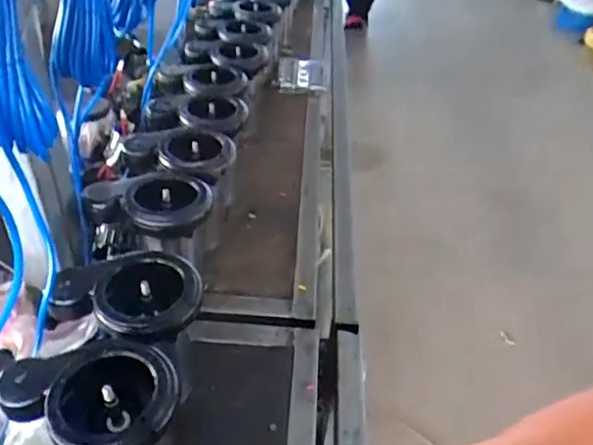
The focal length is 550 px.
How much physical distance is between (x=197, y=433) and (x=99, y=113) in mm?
711

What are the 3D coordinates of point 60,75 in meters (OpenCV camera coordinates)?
(-0.293, -0.182, 0.686)

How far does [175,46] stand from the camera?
150.8cm

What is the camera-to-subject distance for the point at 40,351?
621mm

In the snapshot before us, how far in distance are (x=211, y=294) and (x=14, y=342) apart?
0.28 meters

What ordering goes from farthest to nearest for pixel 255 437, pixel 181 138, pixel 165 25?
1. pixel 165 25
2. pixel 181 138
3. pixel 255 437

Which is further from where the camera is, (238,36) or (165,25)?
(165,25)

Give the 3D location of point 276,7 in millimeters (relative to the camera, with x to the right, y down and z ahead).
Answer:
(-46, -487, 1253)

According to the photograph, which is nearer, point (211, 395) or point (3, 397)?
point (3, 397)

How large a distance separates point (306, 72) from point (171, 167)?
2.367ft

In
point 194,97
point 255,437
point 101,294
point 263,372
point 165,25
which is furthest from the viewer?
point 165,25

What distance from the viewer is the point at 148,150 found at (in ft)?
2.71

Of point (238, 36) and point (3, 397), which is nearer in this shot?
point (3, 397)

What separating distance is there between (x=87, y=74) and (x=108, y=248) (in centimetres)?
25.8

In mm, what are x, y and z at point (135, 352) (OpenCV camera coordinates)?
(-158, 127, 541)

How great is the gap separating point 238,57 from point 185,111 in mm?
250

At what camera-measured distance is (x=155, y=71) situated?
3.572 ft

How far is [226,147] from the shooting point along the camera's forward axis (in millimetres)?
861

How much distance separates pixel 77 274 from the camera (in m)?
0.65

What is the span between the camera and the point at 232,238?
1.00 m

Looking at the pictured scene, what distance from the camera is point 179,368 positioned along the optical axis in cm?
73.4

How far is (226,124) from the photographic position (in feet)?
2.97

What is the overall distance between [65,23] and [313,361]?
515 millimetres
